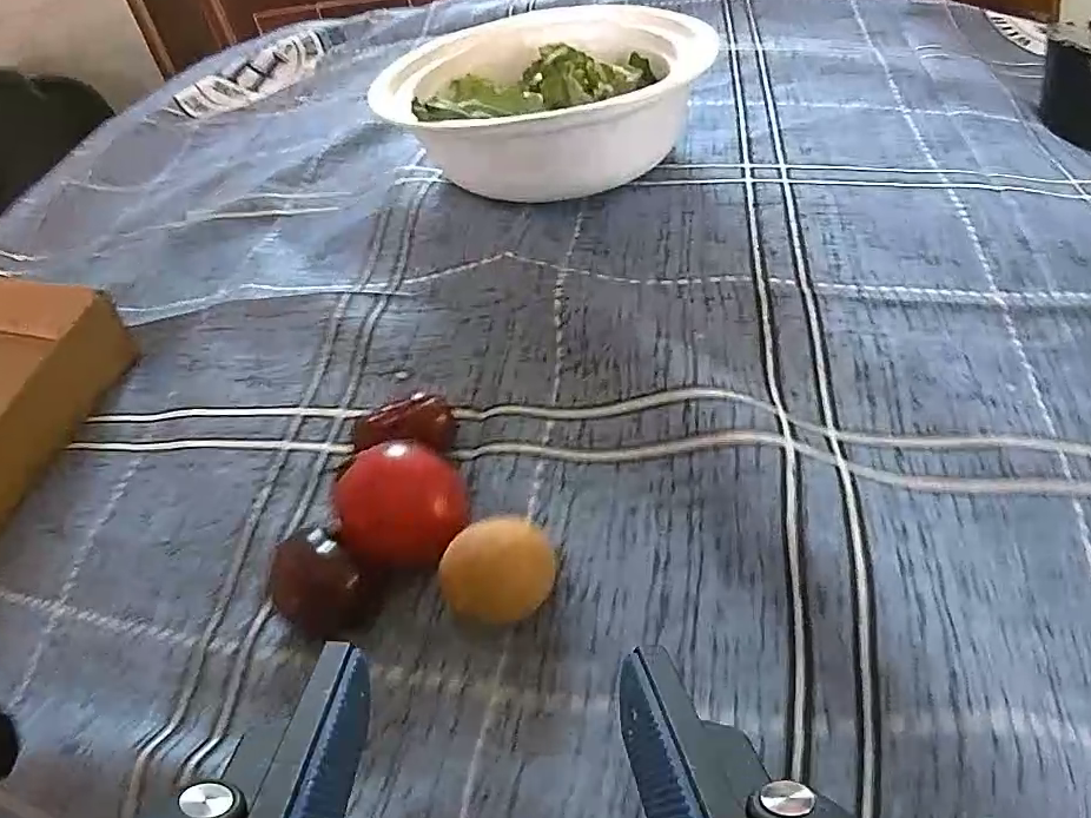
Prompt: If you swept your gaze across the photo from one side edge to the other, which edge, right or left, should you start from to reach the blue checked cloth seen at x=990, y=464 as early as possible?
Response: right

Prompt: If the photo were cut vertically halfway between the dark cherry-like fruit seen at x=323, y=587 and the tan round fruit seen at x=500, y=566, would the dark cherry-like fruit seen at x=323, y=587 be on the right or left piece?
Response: left

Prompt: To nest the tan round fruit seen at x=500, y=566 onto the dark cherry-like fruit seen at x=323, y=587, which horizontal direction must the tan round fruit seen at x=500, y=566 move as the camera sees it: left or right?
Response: left

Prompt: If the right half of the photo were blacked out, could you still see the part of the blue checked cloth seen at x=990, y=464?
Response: no

